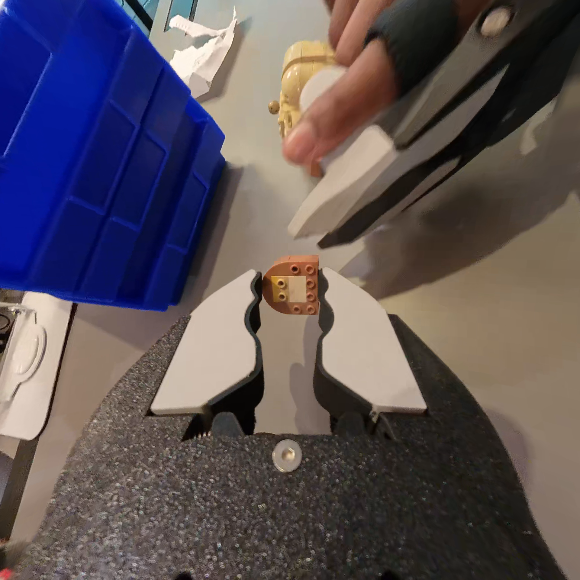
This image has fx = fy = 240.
[request] I'm trying to figure out how much farther back the surface at 562,269 is than the surface at 345,53. Any idea? Tell me briefly.
[reply] 3.7 cm more distance.
[request] Which is closer to the camera if you compare the surface at 318,455 and the surface at 546,291? Tell me briefly.
[reply] the surface at 318,455
[request] At what distance from the camera does the surface at 83,0 appear? Tell me briefly.
[reply] 15.2 cm from the camera.
[request] The surface at 546,291 to the surface at 125,81, how far? Tell me briefly.
[reply] Looks like 31.6 cm.
[request] Tell which is farther away: the surface at 523,71 or the surface at 125,81. Tell me briefly.
[reply] The surface at 125,81 is further.
[request] Length of the straight line joining the surface at 318,455 and the surface at 562,269? Tell me briefly.
[reply] 18.9 cm
